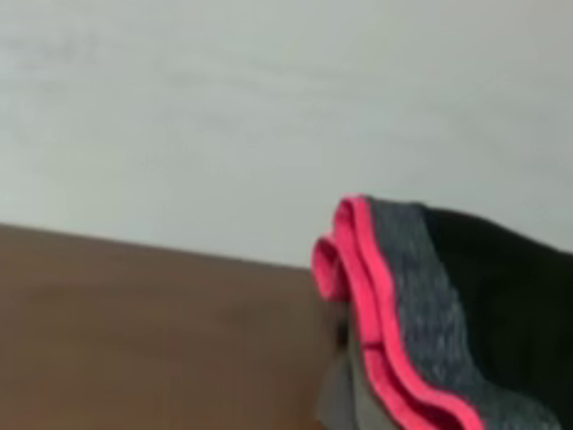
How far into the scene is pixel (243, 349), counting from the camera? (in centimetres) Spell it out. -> fifty-one centimetres
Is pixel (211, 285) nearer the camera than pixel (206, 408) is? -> no
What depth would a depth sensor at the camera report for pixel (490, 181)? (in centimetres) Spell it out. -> sixty-two centimetres
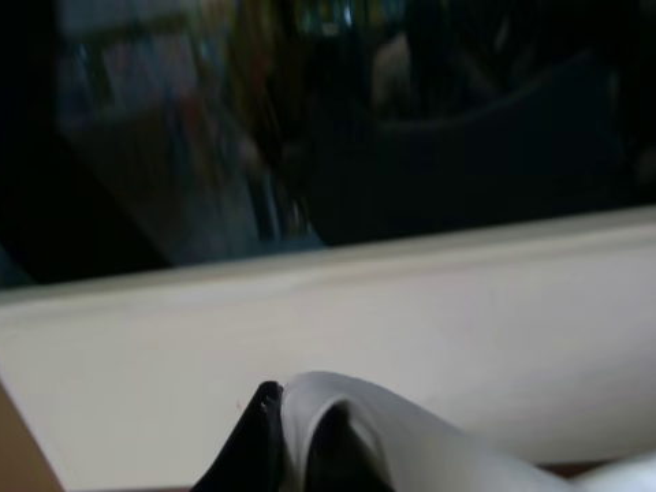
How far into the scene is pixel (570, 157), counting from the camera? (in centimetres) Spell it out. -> fifty-four centimetres
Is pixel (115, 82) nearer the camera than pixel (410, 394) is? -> yes
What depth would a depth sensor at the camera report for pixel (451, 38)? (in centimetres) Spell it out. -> forty-eight centimetres
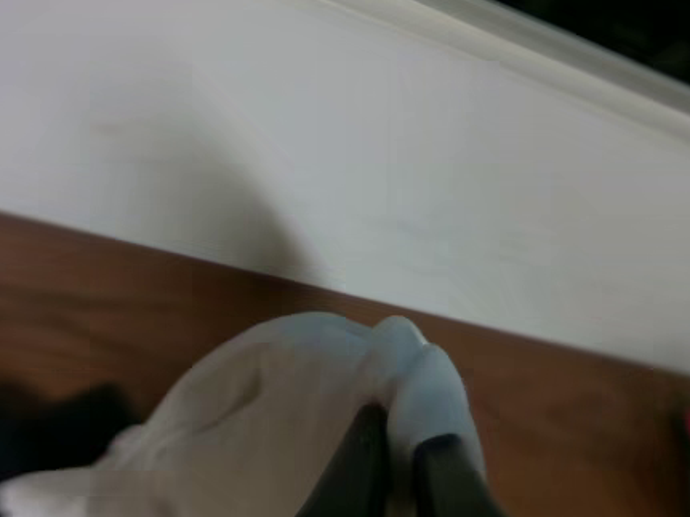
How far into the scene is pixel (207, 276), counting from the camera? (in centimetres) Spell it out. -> sixty-three centimetres
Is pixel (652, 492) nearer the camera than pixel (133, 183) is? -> no
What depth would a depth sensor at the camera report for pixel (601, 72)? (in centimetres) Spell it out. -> forty-one centimetres
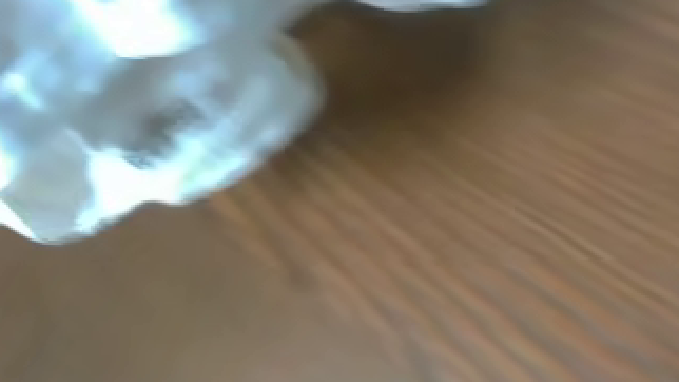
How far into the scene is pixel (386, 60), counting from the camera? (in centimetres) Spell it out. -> thirty-eight centimetres
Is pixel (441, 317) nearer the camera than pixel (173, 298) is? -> yes
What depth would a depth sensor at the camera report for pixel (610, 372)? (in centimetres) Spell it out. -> twenty-seven centimetres
